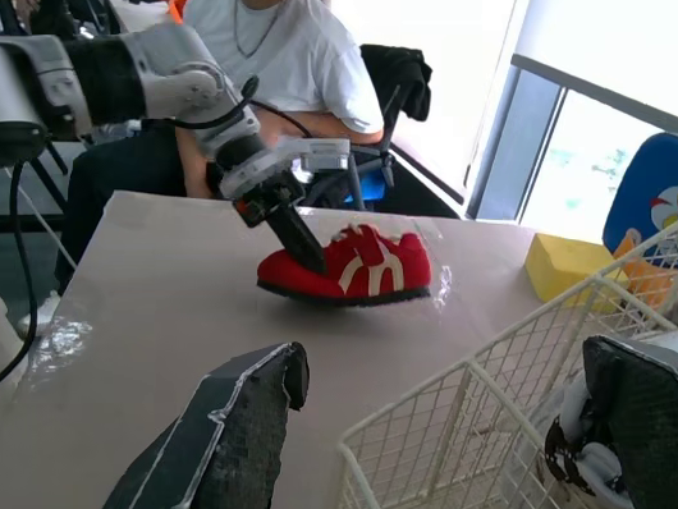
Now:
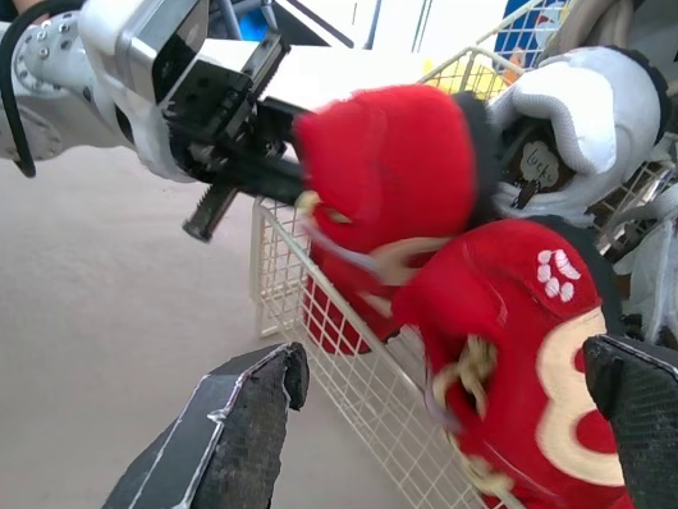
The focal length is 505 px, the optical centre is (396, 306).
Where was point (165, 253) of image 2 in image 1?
hidden
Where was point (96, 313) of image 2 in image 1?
out of view
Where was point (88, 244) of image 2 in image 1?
hidden
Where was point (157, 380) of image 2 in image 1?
out of view
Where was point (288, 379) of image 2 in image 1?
on the gripper
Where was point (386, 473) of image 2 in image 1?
out of view
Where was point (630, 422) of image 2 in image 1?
on the gripper
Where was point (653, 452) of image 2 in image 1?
on the gripper
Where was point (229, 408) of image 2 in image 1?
on the gripper
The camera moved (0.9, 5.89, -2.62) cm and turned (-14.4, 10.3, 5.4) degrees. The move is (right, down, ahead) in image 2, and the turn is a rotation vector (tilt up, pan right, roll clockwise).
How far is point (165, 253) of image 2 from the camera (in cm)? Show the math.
Match in image 1: hidden, so can't triangulate
Estimated depth ≈ 36.8 cm
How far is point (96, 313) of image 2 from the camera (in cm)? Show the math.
Match in image 1: out of view, so can't triangulate
Estimated depth ≈ 31.8 cm
